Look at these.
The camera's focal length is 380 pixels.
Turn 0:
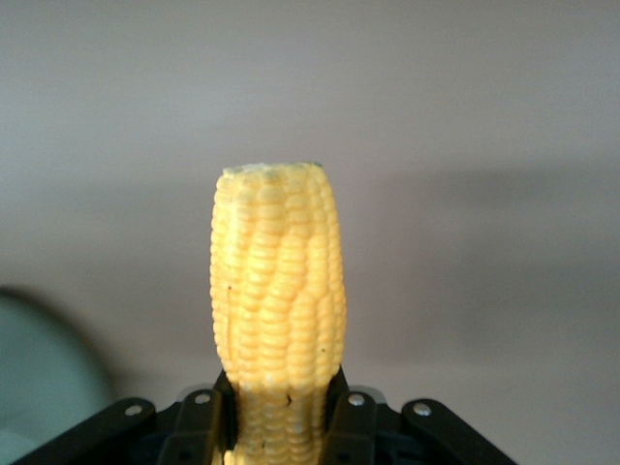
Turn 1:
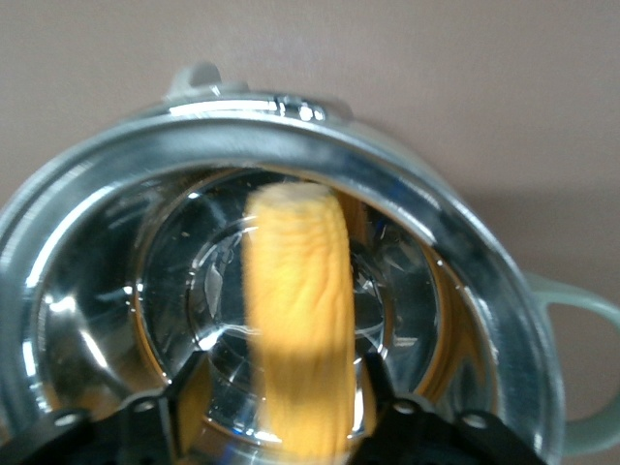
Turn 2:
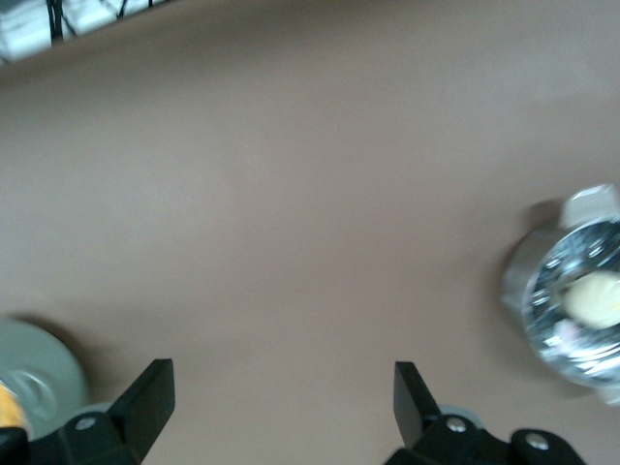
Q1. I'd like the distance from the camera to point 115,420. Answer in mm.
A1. Looks like 113 millimetres.

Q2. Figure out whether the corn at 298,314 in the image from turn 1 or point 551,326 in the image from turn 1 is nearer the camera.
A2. The corn at 298,314 in the image from turn 1 is nearer.

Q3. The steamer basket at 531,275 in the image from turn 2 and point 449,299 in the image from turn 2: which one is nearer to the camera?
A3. The steamer basket at 531,275 in the image from turn 2 is closer.

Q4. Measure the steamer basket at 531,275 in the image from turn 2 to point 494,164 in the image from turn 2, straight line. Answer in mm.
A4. It's about 171 millimetres.

